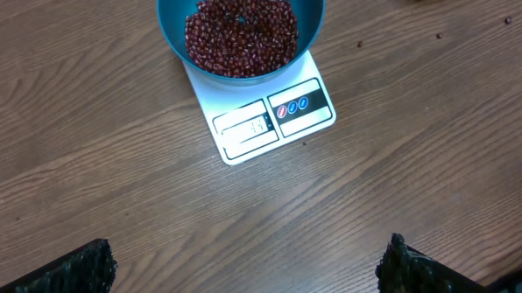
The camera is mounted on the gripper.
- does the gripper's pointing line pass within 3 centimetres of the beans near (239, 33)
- nope
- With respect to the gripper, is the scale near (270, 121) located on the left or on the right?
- right
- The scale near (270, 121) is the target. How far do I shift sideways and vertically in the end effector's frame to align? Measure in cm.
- right: 2.1 centimetres and down: 4.5 centimetres
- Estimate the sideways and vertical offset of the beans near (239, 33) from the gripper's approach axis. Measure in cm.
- left: 1.6 centimetres and up: 5.5 centimetres
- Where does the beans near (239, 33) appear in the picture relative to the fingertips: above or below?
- above
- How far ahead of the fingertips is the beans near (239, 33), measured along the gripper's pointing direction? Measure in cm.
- 28.6 centimetres
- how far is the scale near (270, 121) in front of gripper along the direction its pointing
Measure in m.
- 0.265 metres
